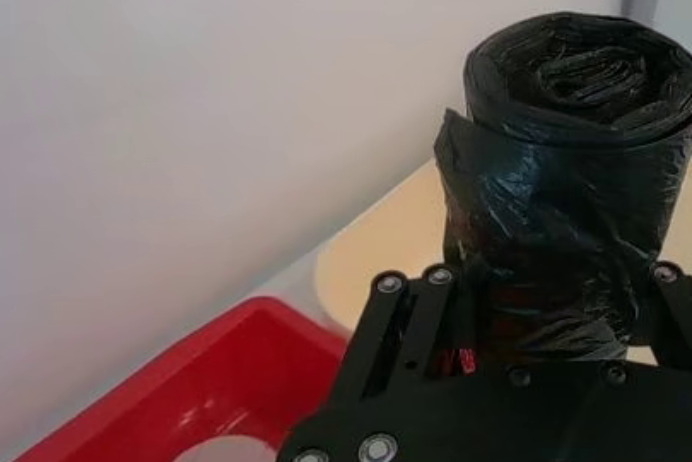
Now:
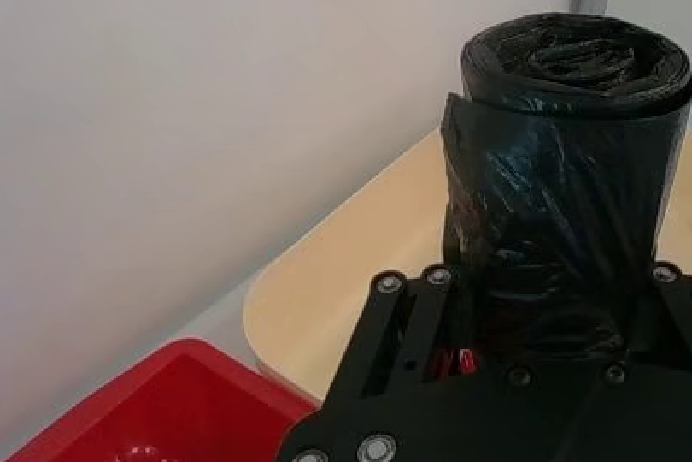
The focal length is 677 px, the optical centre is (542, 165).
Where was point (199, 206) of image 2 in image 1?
[272, 177]
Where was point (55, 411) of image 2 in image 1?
[140, 361]
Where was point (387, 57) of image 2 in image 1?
[447, 44]
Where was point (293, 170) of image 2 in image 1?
[357, 148]
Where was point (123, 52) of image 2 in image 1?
[214, 28]
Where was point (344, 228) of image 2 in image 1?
[406, 202]
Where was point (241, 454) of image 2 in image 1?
[310, 405]
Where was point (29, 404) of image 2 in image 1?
[119, 352]
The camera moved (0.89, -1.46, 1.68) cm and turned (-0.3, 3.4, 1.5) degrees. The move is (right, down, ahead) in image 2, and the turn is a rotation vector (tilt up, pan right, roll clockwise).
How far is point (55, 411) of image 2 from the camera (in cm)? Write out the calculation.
Match in image 1: (140, 361)
Lens distortion: too large to triangulate
Depth by eye ~ 38.8 cm
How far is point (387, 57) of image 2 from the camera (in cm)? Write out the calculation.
Match in image 1: (447, 44)
Lens distortion: small
Corrected for the turn = (447, 44) rotated by (0.3, -3.4, -1.5) degrees = (402, 42)
Disparity in x = 402 - 387 = 15 px
Pixels from centre = 402 - 542 = -140 px
Depth = (focal length * move right - pixels from centre * move ahead) / disparity = (677 * 0.89 - (-140) * 1.68) / 15 = (602.53 - (-235.2)) / 15 = 837.73 / 15 = 55.8 cm
